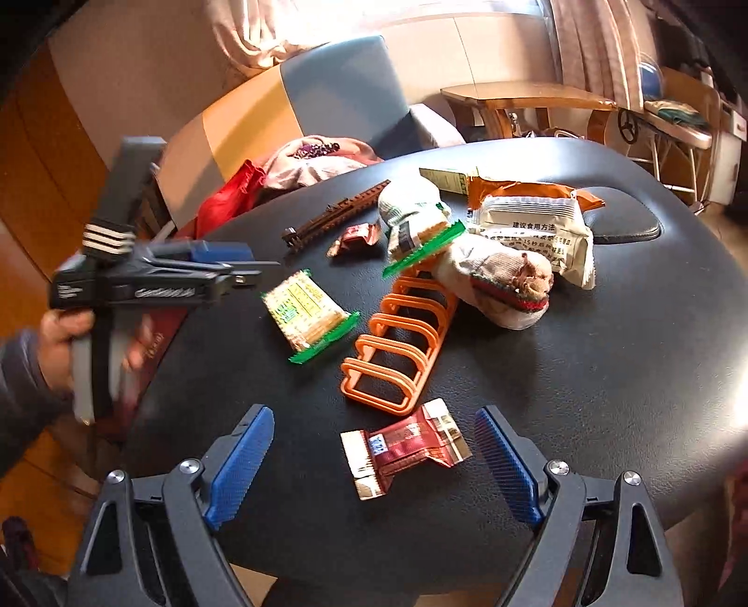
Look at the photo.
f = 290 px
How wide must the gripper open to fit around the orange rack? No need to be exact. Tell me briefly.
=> The true width of the orange rack is 0.05 m.
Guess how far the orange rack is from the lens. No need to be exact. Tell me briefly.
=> From where the picture was taken, the orange rack is about 0.19 m away.
